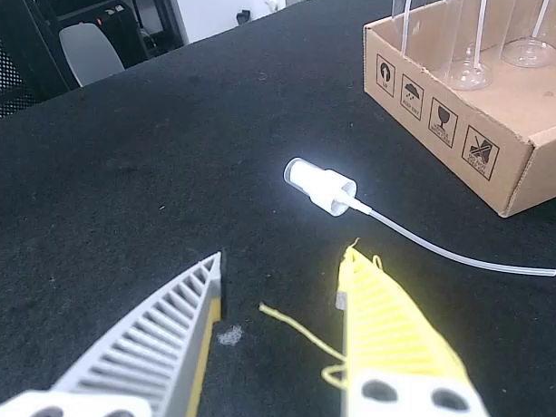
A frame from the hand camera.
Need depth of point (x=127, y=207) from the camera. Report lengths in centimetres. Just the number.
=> 31.2
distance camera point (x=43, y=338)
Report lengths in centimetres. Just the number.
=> 24.9
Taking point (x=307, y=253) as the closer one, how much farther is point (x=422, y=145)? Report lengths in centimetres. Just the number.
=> 5.0
